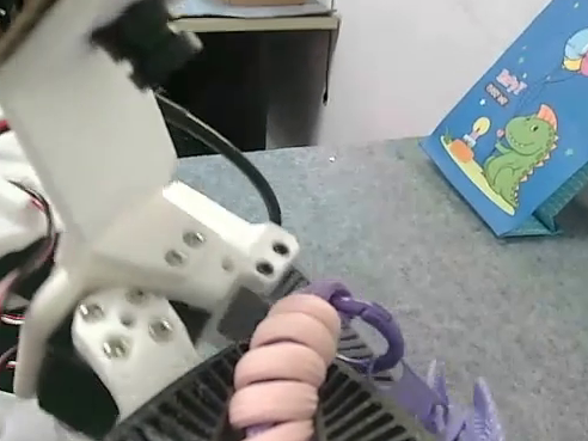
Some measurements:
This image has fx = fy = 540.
How far away from the viewer does the surface at (300, 332) sit? No need to be exact. 0.11 m.
I need the actual distance from the pink coil at (279, 404) to the surface at (204, 259), not the on-screen one. No need to be exact. 0.06 m.
The pink coil at (279, 404) is how far from the camera? No need to be exact. 0.10 m.
How far is the blue gift bag at (543, 110) from where the picture was taken? No need to be exact. 0.54 m.
The blue gift bag at (543, 110) to the surface at (141, 286), how far? No need to be exact. 0.51 m.
